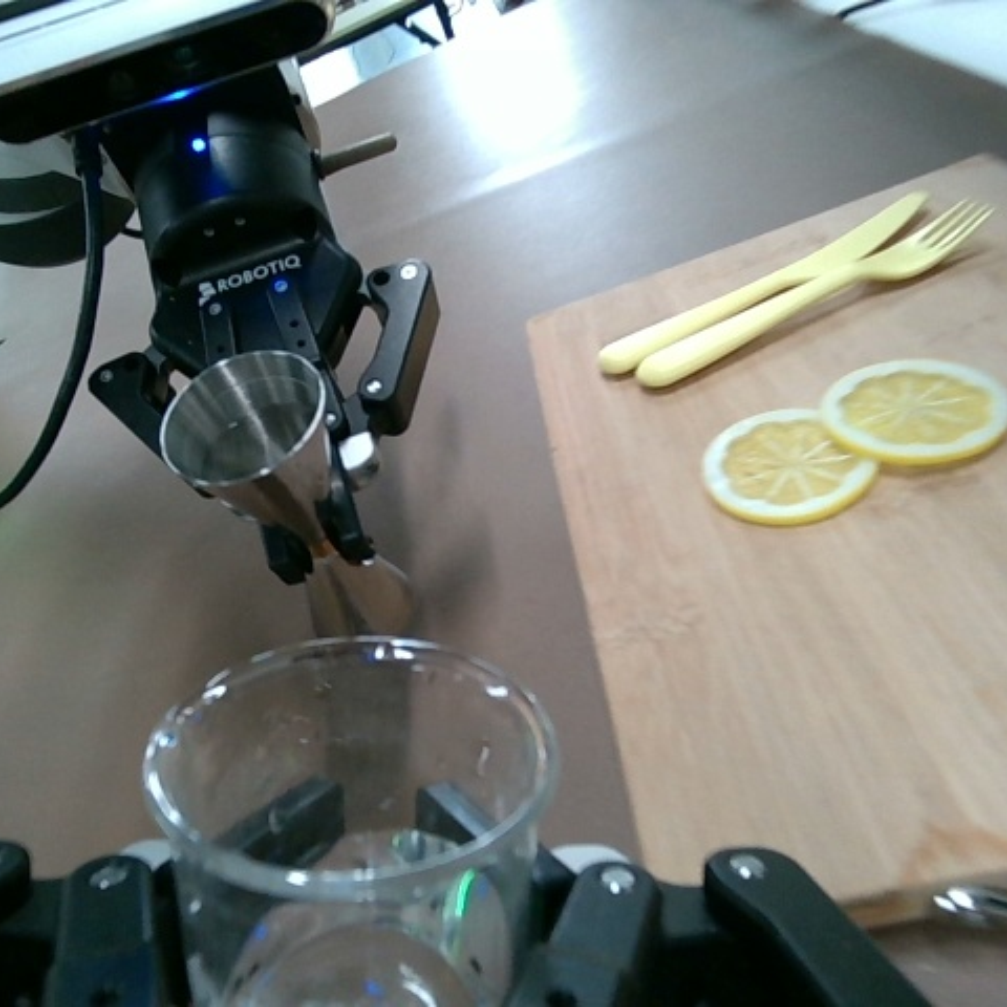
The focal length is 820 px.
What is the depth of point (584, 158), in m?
0.656
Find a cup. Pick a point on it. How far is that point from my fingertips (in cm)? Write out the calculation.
Where the fingertips would meet: at (388, 802), depth ≈ 16.4 cm
Cup: at (353, 829), depth ≈ 14.4 cm
Forward = object depth - fingertip depth = 14.4 - 16.4 = -2.0 cm
Right of the fingertips ≈ -0.5 cm
Down from the fingertips ≈ -0.2 cm
Total distance = √(forward² + right² + down²) = √((-2.0)² + (-0.5)² + (-0.2)²) = 2.1 cm
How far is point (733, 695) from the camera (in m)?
0.229
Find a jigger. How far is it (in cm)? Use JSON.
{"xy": [259, 452], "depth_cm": 21.1}
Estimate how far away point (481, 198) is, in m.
0.681
